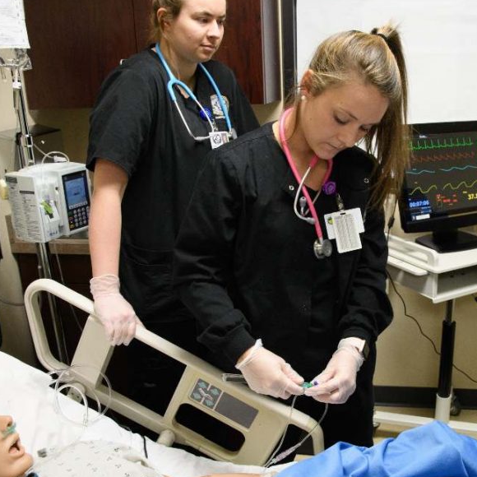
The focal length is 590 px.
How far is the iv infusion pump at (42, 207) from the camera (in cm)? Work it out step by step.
Edge pixels: (8, 197), (90, 197)
Physical size ≈ 28.4 cm
Size in the image = 90 - 8 = 82 px
Distance = focal length · physical size / size in the image = 590 · 28.4 / 82 = 204.3 cm
